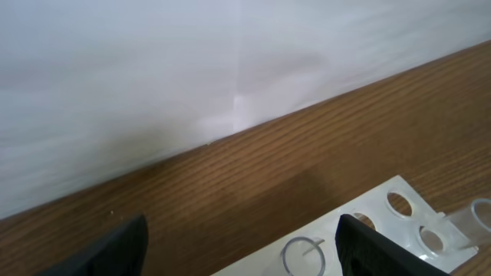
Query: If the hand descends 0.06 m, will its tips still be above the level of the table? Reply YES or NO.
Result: YES
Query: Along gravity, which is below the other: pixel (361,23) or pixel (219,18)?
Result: pixel (361,23)
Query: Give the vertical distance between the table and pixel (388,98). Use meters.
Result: 0.000
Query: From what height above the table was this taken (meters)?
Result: 0.232
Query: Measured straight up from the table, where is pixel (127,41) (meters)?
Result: 0.139
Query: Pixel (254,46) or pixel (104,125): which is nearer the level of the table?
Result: pixel (104,125)
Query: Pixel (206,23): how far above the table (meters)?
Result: 0.138
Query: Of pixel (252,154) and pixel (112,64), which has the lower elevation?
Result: pixel (252,154)
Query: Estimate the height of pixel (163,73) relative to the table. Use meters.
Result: 0.107
